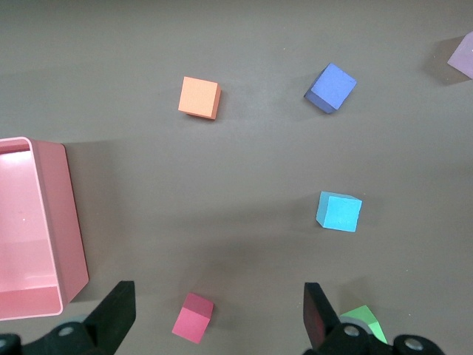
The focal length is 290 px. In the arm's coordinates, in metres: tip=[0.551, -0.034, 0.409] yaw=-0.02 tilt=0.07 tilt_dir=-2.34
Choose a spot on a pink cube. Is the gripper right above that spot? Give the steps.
Pink cube: pixel (193, 321)
Going straight down, the gripper lands at: (243, 183)
Error right in the picture ≈ -0.098 m
Error up in the picture ≈ -0.255 m
Picture right, in the arm's axes = (cos(yaw), sin(yaw)) = (cos(-0.02), sin(-0.02)) = (1.000, -0.020)
Picture up, in the arm's axes = (-sin(yaw), cos(yaw)) = (0.020, 1.000)
Move = error right · picture right + error up · picture up = -0.098 · (1.000, -0.020) + (-0.255) · (0.020, 1.000) = (-0.103, -0.253) m
Goal = tip + move = (0.551, -0.034) + (-0.103, -0.253) = (0.448, -0.287) m
Distance to move = √((-0.103)² + (-0.253)²) = 0.273 m
Lined up (within 0.02 m)? 0.273 ≥ 0.02, so no
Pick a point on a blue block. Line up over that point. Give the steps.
Blue block: pixel (332, 86)
Going straight down, the gripper lands at: (243, 183)
Error right in the picture ≈ 0.158 m
Error up in the picture ≈ 0.172 m
Picture right, in the arm's axes = (cos(yaw), sin(yaw)) = (cos(-0.02), sin(-0.02)) = (1.000, -0.020)
Picture up, in the arm's axes = (-sin(yaw), cos(yaw)) = (0.020, 1.000)
Move = error right · picture right + error up · picture up = 0.158 · (1.000, -0.020) + 0.172 · (0.020, 1.000) = (0.161, 0.169) m
Goal = tip + move = (0.551, -0.034) + (0.161, 0.169) = (0.712, 0.135) m
Distance to move = √(0.161² + 0.169²) = 0.233 m
Lined up before moving (within 0.02 m)? 0.233 ≥ 0.02, so no
